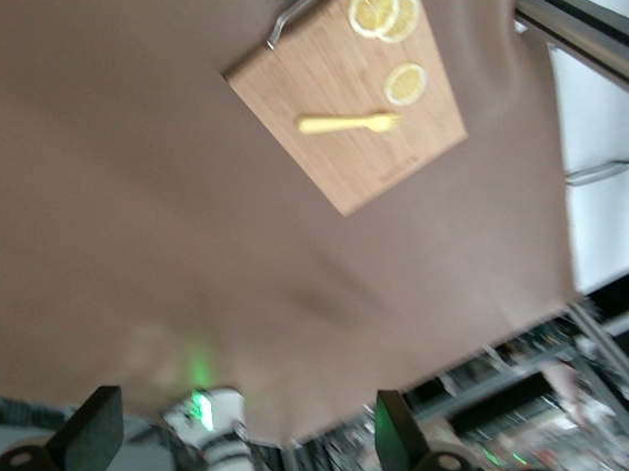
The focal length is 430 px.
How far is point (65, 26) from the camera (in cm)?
43.4
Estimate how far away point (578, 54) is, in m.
0.488
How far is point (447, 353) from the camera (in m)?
1.456
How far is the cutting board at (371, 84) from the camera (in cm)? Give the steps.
Actual span ≈ 23.9 cm
Edges: (284, 148), (434, 40)
Span in the image = √((434 − 284)² + (148 − 40)²) = 185 px
Depth = focal length × actual span / span in the image = 430 × 23.9 / 185 = 55.6 cm
